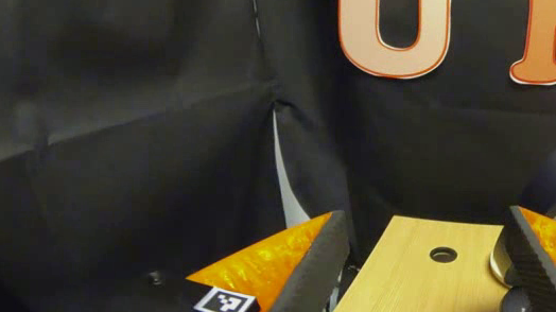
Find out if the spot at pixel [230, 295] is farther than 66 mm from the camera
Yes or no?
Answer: Yes
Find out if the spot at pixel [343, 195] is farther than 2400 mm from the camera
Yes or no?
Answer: No
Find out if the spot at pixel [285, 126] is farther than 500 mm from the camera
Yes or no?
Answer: Yes
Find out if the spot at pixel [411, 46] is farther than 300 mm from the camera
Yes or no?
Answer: Yes
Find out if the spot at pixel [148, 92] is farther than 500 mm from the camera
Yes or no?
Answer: Yes
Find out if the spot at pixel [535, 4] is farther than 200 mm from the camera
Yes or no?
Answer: Yes
